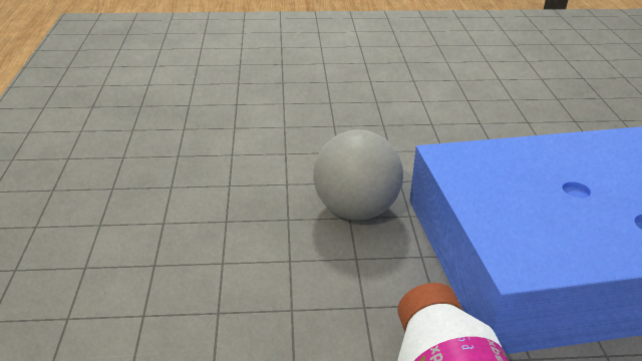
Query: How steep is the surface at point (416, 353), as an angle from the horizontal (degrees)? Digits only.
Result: 53
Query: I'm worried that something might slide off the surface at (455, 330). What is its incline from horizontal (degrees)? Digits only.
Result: 4
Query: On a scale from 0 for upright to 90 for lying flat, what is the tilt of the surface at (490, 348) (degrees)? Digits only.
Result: 63
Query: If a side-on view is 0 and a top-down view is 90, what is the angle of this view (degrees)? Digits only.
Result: 35
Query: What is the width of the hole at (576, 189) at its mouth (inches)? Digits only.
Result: 0.6
